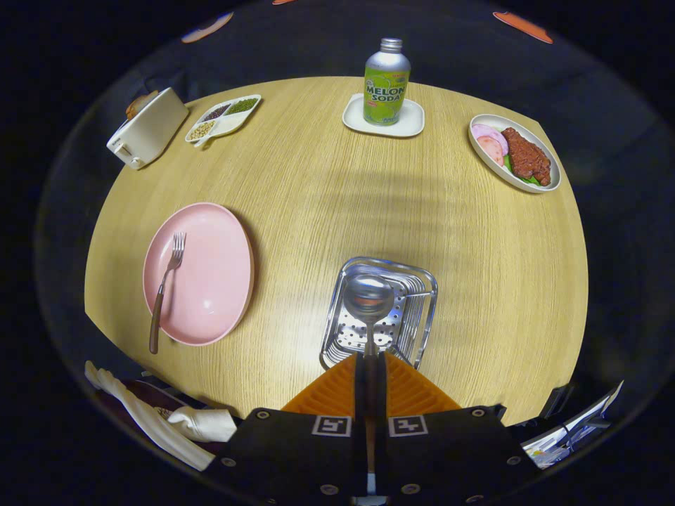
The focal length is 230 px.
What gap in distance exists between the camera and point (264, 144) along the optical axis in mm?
337

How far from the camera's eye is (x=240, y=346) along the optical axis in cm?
24.7

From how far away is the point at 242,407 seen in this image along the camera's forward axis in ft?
0.729

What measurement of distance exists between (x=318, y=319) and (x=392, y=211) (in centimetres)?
17.3

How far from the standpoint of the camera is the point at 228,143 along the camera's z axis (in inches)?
13.80

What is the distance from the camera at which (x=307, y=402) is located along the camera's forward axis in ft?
0.269

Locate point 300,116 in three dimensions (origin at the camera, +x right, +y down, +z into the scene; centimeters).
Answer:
(-7.9, -28.9, 35.3)

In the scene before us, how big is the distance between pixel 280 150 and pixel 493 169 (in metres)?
0.333

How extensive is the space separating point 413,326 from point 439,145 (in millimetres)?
311

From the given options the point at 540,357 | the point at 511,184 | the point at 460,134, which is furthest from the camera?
the point at 460,134

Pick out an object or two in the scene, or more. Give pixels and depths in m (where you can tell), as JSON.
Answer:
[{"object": "white coaster", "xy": [410, 121], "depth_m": 0.317}, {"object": "round wooden table", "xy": [337, 197], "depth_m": 0.292}, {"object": "fork", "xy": [157, 308]}, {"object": "green soda bottle", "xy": [387, 83]}, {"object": "spoon", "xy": [368, 301]}, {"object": "white cloth", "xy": [155, 420]}]

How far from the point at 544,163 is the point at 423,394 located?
431 mm

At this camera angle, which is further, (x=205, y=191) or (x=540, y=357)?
(x=205, y=191)

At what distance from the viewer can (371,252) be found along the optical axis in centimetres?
26.6

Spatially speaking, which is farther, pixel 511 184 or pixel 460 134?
pixel 460 134

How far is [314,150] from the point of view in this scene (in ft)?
1.053

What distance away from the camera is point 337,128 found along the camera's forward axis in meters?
0.332

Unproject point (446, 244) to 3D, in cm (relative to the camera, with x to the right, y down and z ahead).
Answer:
(13.2, -1.3, 25.9)
